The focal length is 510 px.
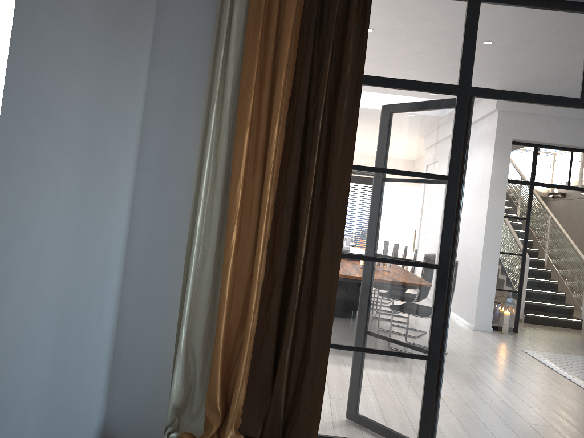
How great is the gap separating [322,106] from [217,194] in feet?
2.32

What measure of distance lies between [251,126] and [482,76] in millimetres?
1375

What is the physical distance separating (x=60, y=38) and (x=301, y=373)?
1828mm

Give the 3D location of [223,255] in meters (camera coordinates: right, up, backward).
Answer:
(-0.36, -0.26, -2.68)

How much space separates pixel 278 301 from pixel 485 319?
532 centimetres

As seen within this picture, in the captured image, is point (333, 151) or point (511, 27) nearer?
point (333, 151)

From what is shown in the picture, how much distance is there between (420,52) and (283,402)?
6.77ft

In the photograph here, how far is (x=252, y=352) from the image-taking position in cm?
260

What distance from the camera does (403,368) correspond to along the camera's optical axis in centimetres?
289

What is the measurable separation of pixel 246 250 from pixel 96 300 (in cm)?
76

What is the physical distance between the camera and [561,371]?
520 centimetres

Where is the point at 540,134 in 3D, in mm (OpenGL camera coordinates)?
(3460, 985, -7028)

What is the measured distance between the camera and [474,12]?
2910 mm

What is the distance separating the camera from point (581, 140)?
23.0 ft

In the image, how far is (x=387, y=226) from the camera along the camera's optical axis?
9.55 ft

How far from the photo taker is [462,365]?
16.6 ft

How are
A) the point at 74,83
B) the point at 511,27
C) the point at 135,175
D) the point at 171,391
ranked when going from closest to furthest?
the point at 74,83 < the point at 171,391 < the point at 135,175 < the point at 511,27

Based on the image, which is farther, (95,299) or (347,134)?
(347,134)

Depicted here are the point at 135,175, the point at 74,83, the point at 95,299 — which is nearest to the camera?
the point at 74,83

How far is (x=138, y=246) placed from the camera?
2.73 m

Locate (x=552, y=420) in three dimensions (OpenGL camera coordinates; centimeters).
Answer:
(195, -160, -378)

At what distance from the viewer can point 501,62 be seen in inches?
115
